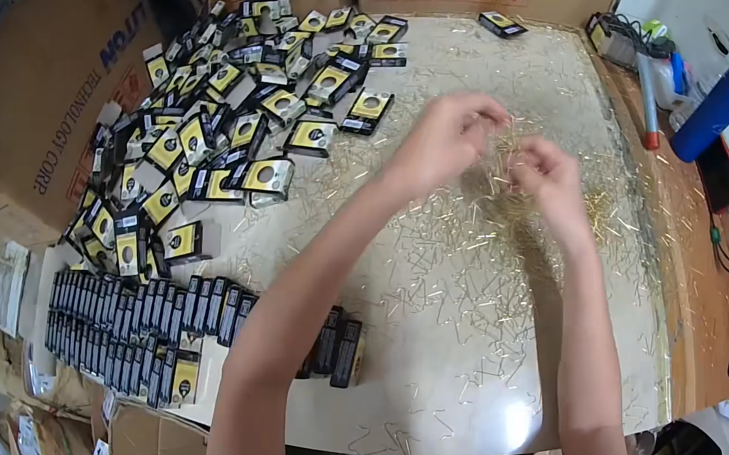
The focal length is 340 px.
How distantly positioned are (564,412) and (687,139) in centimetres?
51.8

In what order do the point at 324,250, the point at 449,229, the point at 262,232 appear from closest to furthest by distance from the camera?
1. the point at 324,250
2. the point at 449,229
3. the point at 262,232

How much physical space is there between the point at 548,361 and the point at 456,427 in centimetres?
13.4

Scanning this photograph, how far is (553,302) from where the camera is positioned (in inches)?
14.13

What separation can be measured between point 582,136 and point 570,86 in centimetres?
12.9

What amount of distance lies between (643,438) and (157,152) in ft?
3.25

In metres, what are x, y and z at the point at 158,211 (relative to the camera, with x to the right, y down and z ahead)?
(-0.336, -0.028, 0.473)

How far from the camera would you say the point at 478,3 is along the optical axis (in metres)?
0.61

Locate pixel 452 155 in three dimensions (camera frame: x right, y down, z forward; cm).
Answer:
(6.9, -5.9, 26.2)

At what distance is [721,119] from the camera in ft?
0.95

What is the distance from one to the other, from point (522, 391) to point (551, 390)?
0.04m

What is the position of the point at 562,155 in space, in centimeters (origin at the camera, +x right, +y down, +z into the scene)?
(18.8, -7.2, 28.1)

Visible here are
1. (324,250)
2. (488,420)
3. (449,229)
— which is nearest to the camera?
(324,250)

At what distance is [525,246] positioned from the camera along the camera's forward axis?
39.6 centimetres

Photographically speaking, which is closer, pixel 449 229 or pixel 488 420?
pixel 488 420

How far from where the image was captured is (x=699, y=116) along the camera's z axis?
13.09 inches

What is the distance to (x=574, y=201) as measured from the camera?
275mm

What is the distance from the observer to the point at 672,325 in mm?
304

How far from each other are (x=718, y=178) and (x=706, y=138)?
9.28 inches

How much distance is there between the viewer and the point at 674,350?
0.29 m

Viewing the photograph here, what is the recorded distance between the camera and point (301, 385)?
374mm

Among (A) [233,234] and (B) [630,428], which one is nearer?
(B) [630,428]

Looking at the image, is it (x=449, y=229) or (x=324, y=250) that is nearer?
(x=324, y=250)
